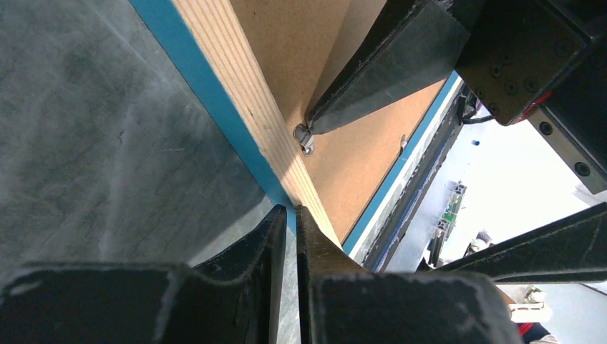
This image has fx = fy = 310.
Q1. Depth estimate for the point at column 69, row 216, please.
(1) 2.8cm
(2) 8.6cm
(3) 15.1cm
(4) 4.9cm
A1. (2)

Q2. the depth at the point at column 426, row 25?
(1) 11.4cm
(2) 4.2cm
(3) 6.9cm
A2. (1)

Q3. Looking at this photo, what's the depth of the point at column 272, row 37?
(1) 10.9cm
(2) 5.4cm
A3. (1)

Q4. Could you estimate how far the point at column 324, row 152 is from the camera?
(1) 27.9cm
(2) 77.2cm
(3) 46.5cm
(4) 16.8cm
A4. (4)

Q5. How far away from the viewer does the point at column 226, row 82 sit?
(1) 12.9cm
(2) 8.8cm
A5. (2)

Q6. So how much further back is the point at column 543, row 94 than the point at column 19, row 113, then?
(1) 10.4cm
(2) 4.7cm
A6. (2)

